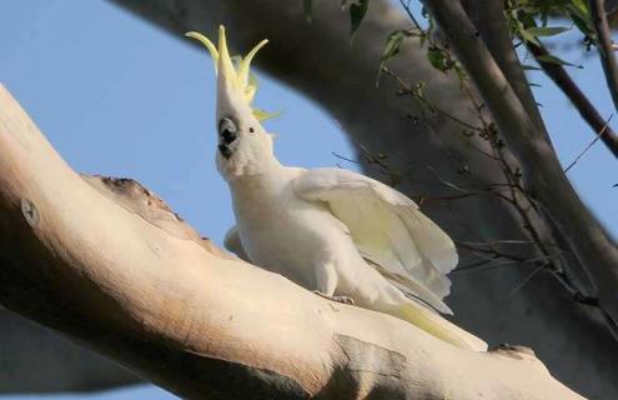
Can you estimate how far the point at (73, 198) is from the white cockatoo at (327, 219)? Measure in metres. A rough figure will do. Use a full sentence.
The real-world distance between the white cockatoo at (327, 219) and the point at (73, 198) is approximately 0.5 metres.
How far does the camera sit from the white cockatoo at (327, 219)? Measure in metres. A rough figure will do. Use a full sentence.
Looking through the camera, the white cockatoo at (327, 219) is about 2.1 metres away.
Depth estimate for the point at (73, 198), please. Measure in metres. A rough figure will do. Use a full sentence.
Along the camera's viewing axis, the point at (73, 198) is 1.6 metres out.
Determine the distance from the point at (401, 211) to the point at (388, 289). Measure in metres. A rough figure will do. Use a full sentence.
Going straight from the point at (401, 211) to the point at (388, 289) covers 0.1 metres.
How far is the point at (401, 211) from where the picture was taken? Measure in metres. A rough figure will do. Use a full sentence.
From the viewpoint of this photo, the point at (401, 211) is 2.1 metres away.
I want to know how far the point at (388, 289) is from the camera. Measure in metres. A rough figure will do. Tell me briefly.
The depth of the point at (388, 289) is 2.0 metres.
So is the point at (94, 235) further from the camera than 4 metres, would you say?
No.
